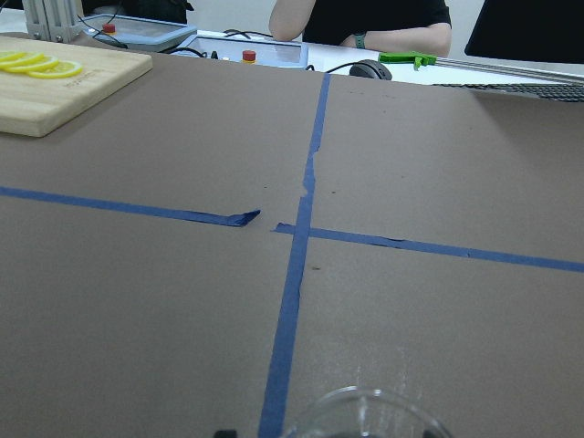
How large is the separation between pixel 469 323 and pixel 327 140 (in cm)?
24.3

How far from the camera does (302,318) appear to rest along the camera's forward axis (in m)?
0.23

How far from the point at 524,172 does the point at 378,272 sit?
0.772 ft

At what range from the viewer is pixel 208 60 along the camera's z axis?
620 millimetres

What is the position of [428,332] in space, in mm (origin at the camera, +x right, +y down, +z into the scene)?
(73, 62, 228)

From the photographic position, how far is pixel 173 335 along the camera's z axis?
0.21 meters

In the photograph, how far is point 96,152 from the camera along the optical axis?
0.36 metres

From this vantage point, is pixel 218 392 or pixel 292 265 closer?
pixel 218 392

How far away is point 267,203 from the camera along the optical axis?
1.047 ft

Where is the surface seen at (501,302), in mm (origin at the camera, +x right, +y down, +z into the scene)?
(124, 51, 252)

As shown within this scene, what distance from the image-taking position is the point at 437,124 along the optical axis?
1.612 feet

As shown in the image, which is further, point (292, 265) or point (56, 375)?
point (292, 265)

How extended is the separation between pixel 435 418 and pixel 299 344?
0.07m

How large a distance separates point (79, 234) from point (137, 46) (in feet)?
2.75

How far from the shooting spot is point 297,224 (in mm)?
299

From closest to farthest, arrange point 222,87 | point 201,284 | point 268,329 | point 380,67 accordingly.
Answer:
point 268,329 < point 201,284 < point 222,87 < point 380,67

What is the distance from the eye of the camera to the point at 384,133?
0.45 m

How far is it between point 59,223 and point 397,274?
22.1 centimetres

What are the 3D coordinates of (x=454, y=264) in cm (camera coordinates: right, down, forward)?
(10.7, 3.1, 27.9)

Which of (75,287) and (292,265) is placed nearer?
(75,287)

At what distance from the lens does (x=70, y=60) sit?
49.1cm

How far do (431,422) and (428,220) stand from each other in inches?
6.57

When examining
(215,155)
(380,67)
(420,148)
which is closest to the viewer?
(215,155)
